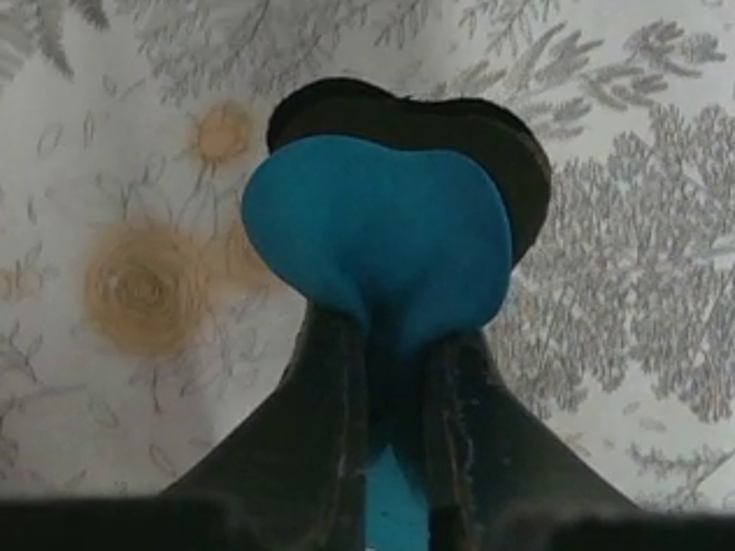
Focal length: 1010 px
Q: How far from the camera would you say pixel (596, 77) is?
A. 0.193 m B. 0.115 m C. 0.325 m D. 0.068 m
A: C
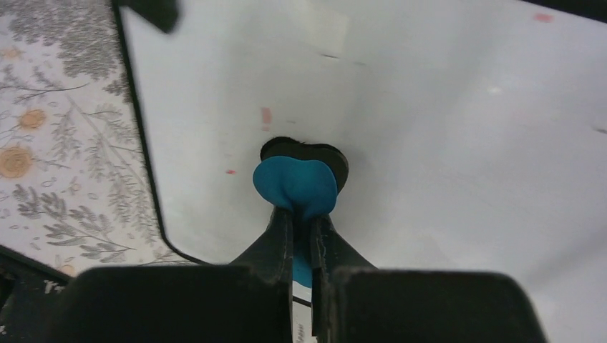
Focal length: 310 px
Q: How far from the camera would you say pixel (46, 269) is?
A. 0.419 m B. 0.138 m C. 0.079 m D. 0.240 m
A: D
